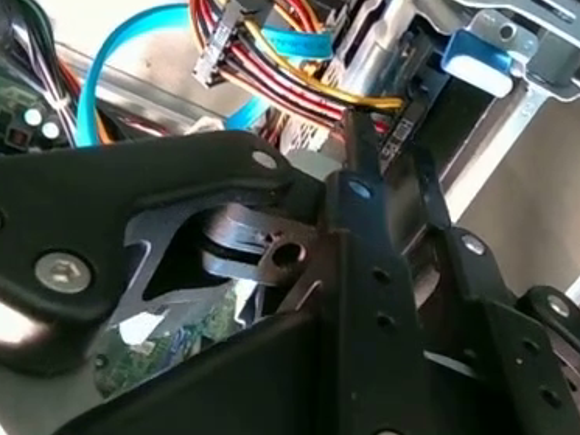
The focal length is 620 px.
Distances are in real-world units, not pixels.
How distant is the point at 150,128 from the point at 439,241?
0.220 m

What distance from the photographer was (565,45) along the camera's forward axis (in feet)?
0.475

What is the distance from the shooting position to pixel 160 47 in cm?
30.1

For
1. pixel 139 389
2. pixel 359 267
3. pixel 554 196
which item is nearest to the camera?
pixel 139 389

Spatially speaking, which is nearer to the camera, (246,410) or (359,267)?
(246,410)

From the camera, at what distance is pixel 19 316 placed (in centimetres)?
6.8

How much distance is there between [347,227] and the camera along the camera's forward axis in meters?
0.104

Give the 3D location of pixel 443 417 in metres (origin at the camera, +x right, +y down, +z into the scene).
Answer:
(0.021, 0.027, 0.081)

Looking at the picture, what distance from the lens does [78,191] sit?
0.085 meters

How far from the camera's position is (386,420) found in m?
0.068

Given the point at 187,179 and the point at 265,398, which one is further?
the point at 187,179

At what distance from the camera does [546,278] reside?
0.706 ft

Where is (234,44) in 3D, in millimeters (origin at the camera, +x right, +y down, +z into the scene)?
(-13, -41, 144)

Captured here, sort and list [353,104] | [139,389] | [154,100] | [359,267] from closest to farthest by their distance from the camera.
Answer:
[139,389] → [359,267] → [353,104] → [154,100]

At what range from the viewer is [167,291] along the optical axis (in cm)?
10.2

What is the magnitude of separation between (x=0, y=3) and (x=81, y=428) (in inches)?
6.24

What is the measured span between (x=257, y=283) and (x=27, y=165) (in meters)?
0.047

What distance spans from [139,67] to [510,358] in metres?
0.261

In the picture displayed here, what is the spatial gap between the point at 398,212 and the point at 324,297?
0.052 m

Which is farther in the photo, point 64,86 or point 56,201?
point 64,86

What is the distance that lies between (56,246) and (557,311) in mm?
88

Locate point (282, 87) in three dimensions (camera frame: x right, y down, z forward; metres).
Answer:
(-0.002, -0.031, 0.148)

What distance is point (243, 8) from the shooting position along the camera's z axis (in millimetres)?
143
